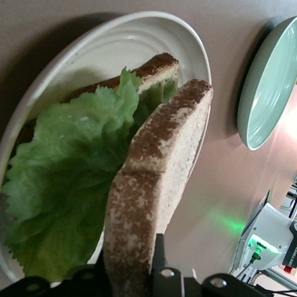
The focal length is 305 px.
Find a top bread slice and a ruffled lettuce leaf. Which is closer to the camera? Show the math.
Top bread slice: pixel (152, 173), depth ~ 11.8 cm
Ruffled lettuce leaf: pixel (70, 173), depth ~ 14.7 cm
Comparison: 11.8 < 14.7
Closer to the camera: top bread slice
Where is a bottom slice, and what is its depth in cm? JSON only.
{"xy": [157, 69], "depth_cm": 20.8}
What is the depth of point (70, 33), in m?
0.16
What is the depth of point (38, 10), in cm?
14.6
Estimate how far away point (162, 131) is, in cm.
13.5
